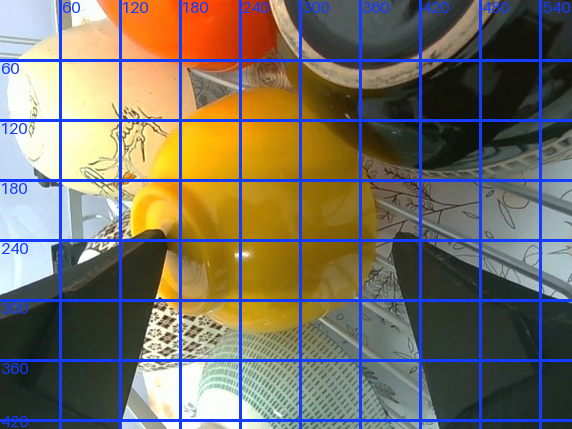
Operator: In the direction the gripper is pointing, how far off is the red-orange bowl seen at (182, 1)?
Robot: 0.057 metres
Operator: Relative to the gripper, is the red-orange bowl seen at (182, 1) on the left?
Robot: yes
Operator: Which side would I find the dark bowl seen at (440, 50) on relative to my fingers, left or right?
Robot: right
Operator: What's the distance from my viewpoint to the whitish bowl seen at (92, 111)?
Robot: 0.183 metres
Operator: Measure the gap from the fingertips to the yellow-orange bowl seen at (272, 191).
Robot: 0.030 metres
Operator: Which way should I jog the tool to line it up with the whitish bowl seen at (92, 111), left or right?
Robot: left
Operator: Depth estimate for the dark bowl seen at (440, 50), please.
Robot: 0.068 metres
